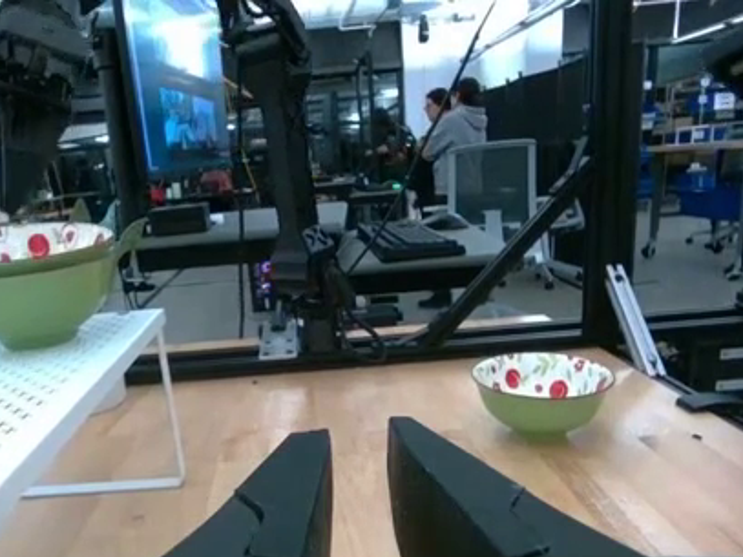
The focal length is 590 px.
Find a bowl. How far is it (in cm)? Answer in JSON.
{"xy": [548, 375], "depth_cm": 56.6}
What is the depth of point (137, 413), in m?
0.673
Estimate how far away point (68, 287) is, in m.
0.369
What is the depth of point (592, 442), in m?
0.507
